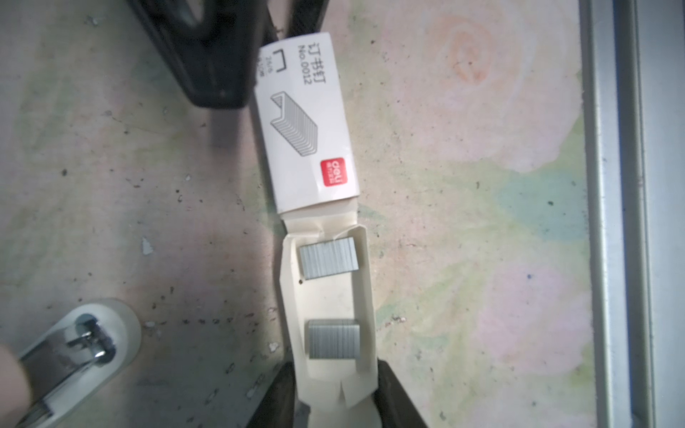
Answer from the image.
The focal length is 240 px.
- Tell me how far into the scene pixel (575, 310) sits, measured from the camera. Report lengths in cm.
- About 10.0 centimeters.
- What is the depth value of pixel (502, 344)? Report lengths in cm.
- About 10.0 centimeters.
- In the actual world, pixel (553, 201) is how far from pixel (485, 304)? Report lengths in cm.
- About 5.0 centimeters.
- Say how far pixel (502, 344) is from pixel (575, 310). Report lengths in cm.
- About 3.4 centimeters.
